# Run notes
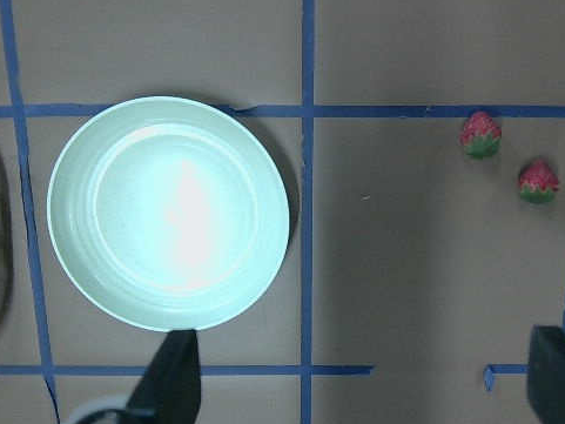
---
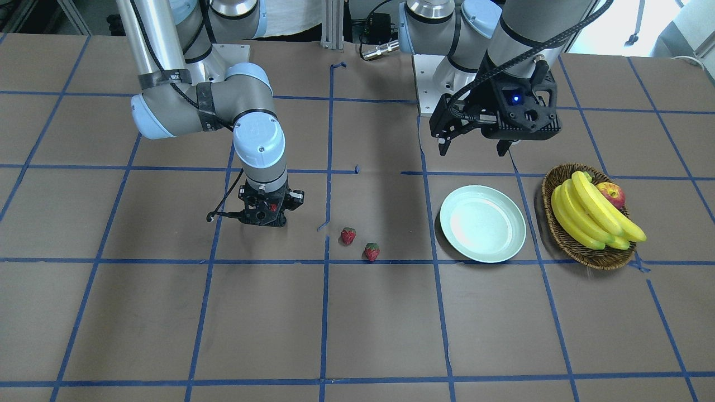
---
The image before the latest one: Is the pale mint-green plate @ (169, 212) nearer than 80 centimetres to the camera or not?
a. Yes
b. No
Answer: a
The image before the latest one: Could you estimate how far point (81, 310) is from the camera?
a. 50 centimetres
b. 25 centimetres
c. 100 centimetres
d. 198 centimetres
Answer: a
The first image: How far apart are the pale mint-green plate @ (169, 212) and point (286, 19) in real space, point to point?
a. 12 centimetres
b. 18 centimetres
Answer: b
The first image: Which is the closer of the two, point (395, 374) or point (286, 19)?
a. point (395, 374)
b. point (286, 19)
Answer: b
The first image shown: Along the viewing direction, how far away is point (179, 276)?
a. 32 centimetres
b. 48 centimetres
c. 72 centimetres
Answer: b
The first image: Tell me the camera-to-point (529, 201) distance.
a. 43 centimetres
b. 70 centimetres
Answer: a
